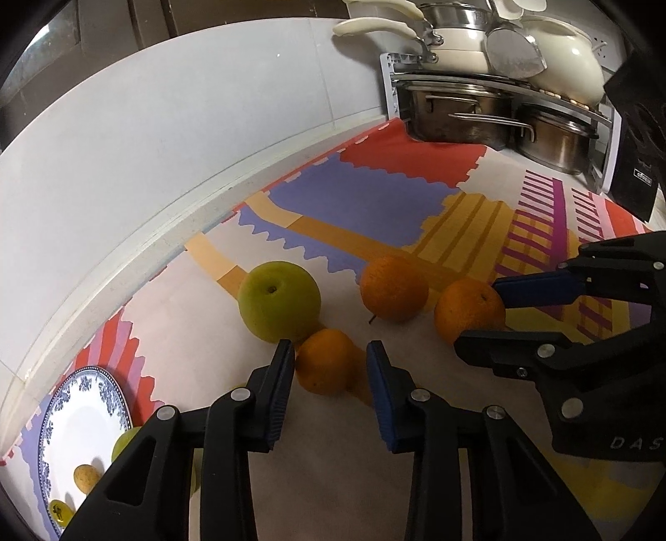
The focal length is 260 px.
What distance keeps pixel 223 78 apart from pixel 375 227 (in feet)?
0.79

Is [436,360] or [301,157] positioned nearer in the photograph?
[436,360]

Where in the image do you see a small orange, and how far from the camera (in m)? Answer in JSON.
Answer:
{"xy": [325, 361], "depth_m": 0.116}

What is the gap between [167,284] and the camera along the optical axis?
0.726 ft

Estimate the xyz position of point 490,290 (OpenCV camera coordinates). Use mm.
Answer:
(84, 4, 114)

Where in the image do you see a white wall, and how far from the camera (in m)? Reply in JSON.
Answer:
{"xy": [166, 124], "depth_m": 0.185}

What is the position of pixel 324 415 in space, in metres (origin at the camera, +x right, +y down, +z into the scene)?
(-0.003, 0.070, 0.122)

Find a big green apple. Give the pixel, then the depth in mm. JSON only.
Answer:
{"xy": [279, 300], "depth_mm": 131}

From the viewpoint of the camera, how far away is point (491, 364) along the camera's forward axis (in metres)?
0.09

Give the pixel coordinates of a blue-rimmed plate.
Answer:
[67,416]

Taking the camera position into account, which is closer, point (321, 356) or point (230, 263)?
point (321, 356)

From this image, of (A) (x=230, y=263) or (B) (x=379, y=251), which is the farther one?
(A) (x=230, y=263)

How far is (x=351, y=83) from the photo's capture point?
1.064 ft

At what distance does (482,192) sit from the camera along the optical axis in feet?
0.78

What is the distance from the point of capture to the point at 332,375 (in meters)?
0.11

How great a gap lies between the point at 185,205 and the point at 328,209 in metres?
0.16

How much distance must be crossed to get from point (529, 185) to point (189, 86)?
0.42m

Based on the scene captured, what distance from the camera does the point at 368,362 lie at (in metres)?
0.11

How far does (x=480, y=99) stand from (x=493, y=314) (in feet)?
1.18

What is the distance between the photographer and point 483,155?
0.30 m

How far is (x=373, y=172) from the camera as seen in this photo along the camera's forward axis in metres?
0.30
